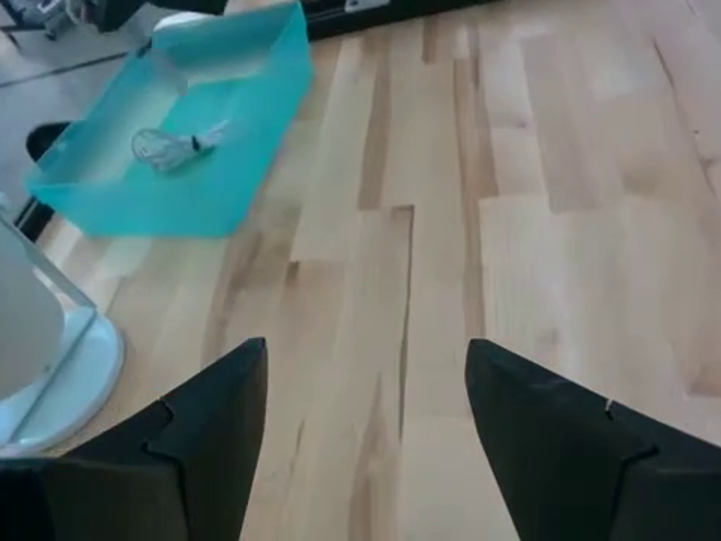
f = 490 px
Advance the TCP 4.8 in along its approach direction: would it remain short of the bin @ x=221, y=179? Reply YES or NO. YES
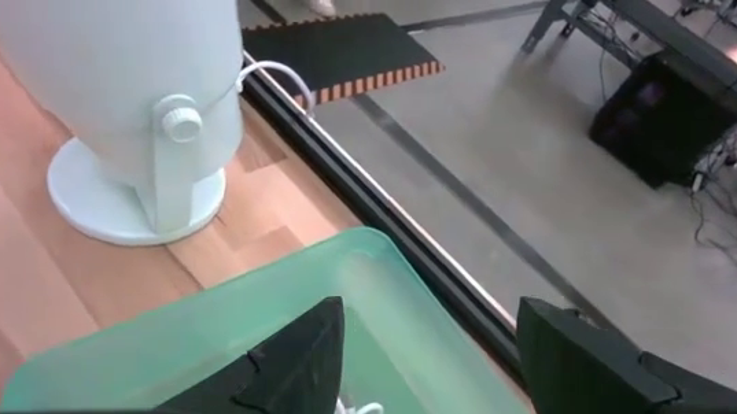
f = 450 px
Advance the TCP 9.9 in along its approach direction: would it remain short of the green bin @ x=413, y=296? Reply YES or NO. NO
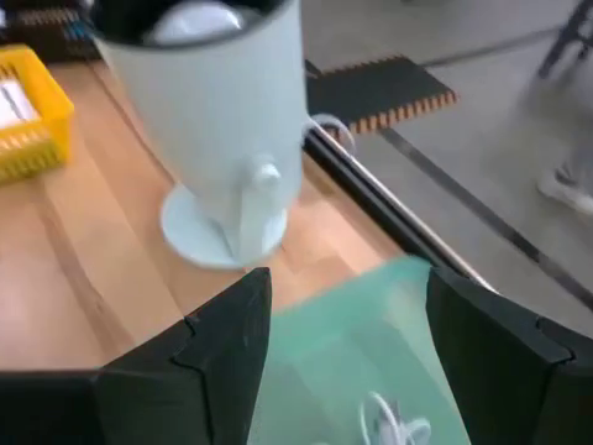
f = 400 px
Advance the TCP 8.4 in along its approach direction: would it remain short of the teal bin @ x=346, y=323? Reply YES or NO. NO
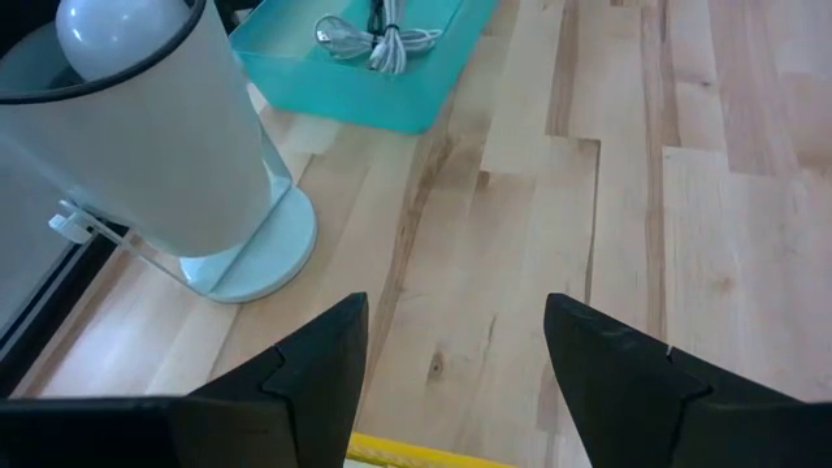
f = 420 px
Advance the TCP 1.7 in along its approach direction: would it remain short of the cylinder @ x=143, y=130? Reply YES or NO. YES
